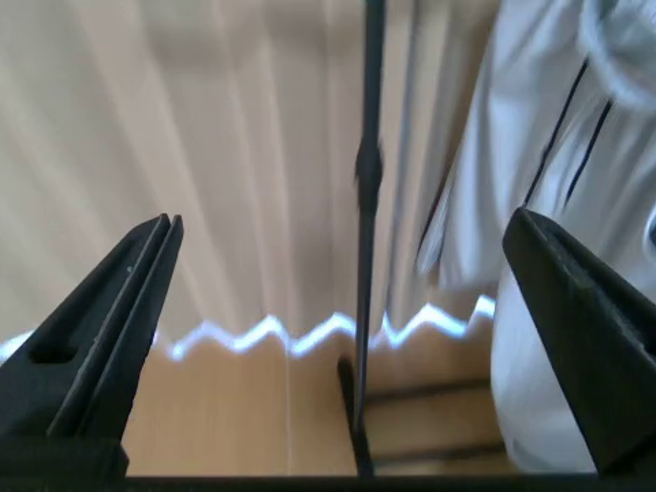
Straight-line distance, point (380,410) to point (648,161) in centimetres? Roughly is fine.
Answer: approximately 90 centimetres
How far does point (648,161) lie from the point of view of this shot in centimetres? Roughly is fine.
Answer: approximately 42 centimetres
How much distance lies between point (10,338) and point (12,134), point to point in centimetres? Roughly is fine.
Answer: approximately 80 centimetres
